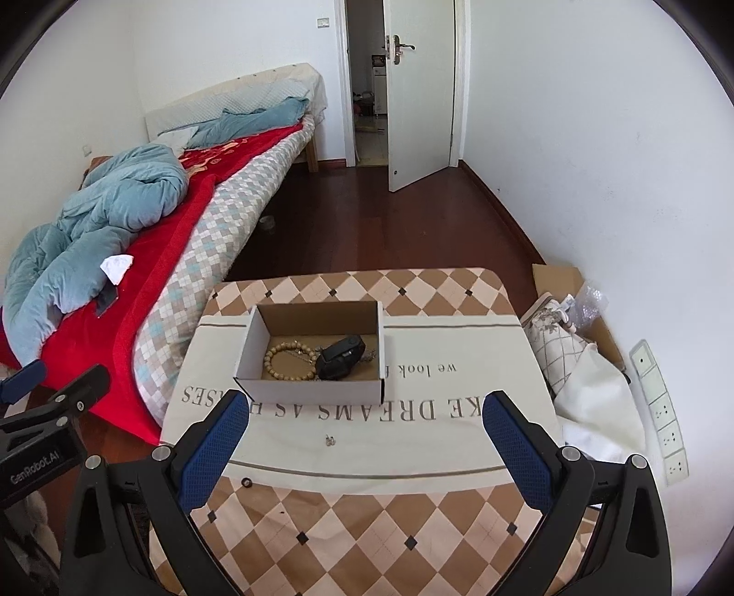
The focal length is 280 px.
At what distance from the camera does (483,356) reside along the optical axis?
393 mm

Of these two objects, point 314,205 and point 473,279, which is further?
point 314,205

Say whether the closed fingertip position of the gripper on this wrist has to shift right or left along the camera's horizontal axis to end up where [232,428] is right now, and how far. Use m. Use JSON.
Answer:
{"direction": "left", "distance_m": 0.051}

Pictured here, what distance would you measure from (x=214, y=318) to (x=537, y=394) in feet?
1.803

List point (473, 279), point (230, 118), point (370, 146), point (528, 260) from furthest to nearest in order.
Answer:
point (370, 146) > point (230, 118) > point (528, 260) > point (473, 279)

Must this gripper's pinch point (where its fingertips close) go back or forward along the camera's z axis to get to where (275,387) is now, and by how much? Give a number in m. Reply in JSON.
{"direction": "forward", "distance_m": 0.187}

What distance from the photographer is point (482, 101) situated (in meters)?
1.404

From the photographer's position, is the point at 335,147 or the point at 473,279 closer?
the point at 473,279

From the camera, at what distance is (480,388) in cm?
35.9

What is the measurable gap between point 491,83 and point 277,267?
171.3cm

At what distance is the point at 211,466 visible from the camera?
0.073 metres

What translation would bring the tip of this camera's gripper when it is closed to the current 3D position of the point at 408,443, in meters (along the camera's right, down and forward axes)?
(0.052, 0.125, 0.187)

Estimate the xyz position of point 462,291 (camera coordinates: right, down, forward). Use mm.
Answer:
(172, -35, 486)

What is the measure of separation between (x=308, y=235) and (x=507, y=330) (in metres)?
1.222

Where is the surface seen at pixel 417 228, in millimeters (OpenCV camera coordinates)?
(277, -446, 1450)

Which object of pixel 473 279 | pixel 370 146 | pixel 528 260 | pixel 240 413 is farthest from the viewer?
pixel 370 146

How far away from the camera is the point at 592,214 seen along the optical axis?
73.1 cm

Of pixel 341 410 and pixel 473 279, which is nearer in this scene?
pixel 341 410

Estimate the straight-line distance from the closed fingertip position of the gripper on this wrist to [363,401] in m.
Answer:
0.229

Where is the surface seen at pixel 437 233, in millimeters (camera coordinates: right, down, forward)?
(376, -412, 1414)

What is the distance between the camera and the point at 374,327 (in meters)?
0.419

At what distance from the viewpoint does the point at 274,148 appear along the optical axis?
114.4 centimetres

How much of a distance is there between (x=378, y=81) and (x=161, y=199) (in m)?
4.578

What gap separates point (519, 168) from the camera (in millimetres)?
1195

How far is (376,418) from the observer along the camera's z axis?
0.341 meters

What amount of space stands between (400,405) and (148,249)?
2.307 ft

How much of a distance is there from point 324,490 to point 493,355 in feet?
0.992
